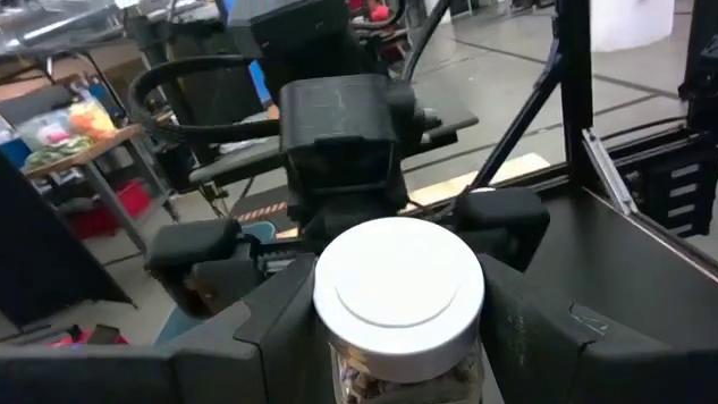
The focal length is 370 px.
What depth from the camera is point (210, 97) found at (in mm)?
1115

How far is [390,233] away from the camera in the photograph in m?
0.099

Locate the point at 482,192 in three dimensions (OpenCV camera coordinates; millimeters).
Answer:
(59, -5, 176)

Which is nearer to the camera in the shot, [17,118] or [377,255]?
[377,255]

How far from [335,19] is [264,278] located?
0.132 meters

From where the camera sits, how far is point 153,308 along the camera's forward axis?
238.3 centimetres

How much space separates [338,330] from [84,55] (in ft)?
19.990

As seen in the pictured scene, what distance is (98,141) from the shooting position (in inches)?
107.12

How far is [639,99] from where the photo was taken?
2.662 m

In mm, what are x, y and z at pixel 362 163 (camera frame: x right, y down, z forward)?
(2, -17, 161)

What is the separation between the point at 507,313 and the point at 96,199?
340.9cm

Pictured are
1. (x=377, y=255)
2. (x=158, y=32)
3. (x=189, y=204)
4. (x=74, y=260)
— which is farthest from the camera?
(x=189, y=204)

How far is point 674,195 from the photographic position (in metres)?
0.654

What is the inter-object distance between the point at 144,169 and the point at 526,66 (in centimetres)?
389.0

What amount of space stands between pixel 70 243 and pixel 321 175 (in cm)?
286.7

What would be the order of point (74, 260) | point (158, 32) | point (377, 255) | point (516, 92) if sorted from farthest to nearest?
point (516, 92)
point (74, 260)
point (158, 32)
point (377, 255)

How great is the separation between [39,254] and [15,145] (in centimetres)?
75.3

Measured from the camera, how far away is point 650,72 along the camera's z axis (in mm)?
2992

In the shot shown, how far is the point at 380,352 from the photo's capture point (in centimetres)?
7.7

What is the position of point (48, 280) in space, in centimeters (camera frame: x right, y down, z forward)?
(-214.4, 54.5, 252.7)

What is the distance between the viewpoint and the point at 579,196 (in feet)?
2.046

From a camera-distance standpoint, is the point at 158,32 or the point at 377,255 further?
the point at 158,32
